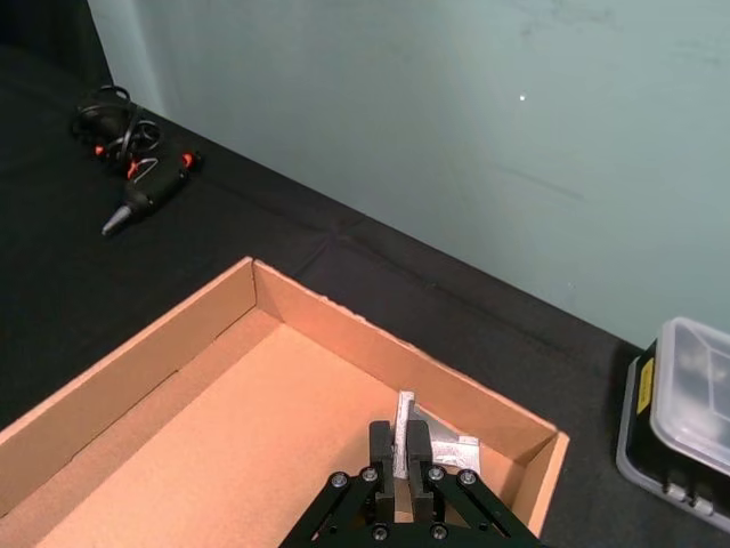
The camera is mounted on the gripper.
Input: Tell me how far it is between the spot at pixel [581, 147] and the spot at pixel [114, 507]. Give it in m.
Output: 0.542
Input: Please determine how far apart the spot at pixel [542, 182] and the spot at pixel [19, 106] are. Give it in m.
Output: 0.588
Input: How far off is the spot at pixel [581, 147] from whoever took this picture? Give it in m.
Output: 0.515
Input: Roughly how far is the spot at pixel [573, 111] from the spot at pixel [154, 54] in the actual scene? Give it in m.
Output: 0.771
Input: Guess how far the spot at pixel [154, 54] is from the lens. Give it in m.
Output: 0.858
Input: Depth reading at the spot at pixel [114, 507]? Give it in m.
Output: 0.201
